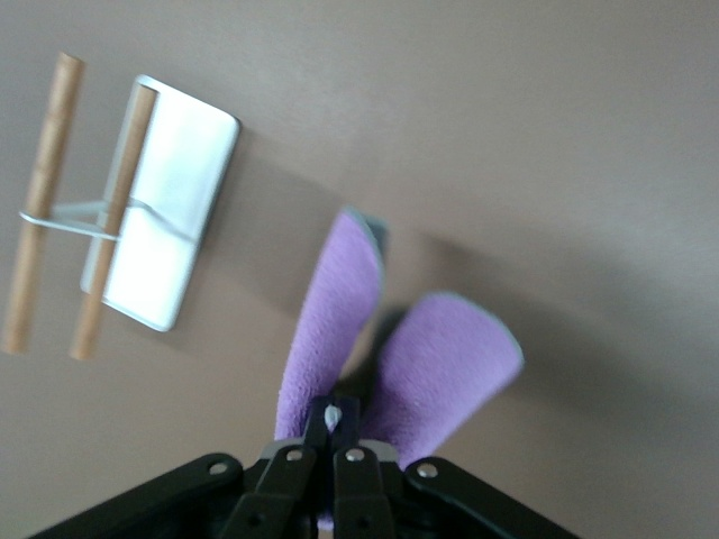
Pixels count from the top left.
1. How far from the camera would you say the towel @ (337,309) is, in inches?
7.0in.
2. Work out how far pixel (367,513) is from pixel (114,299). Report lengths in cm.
Around 47.0cm, point to point.
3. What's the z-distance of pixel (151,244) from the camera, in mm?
It's about 449mm away.
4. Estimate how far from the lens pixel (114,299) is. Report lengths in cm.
Maybe 47.0cm.
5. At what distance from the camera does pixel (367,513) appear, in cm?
Approximately 8.8cm.
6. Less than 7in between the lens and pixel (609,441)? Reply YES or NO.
NO.
